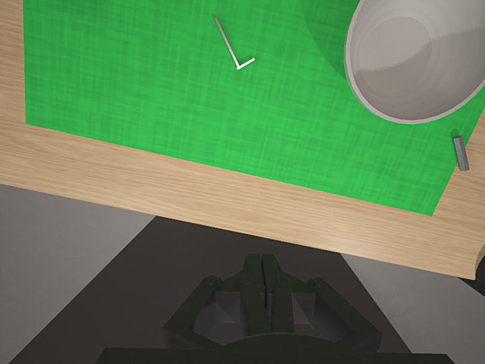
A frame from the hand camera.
**I'm checking: the surface at <57, 205> further than 60 inches from the camera? Answer yes or no.**
No

**Measure the surface at <57, 205> to the bowl at pixel <416, 56>, straight line. In inches, please.**
I'd say 57.3 inches.

**Depth to the hex key at pixel <230, 48>, please. In inches, please.**
Roughly 7.7 inches from the viewpoint.

**How far from the camera would you say the bowl at pixel <416, 56> is in inches?**
About 7.7 inches.

**How much larger is the depth of the surface at <478, 350> than that of the surface at <129, 120> in inches?**
Around 42.8 inches, I think.

**Range to the surface at <479, 182> in inches?**
It's 8.9 inches away.

**Camera-to-surface at <156, 113> range in inches?**
That's 8.5 inches.

**Depth estimate for the surface at <181, 73>, please. In inches, please.**
Estimated at 8.1 inches.

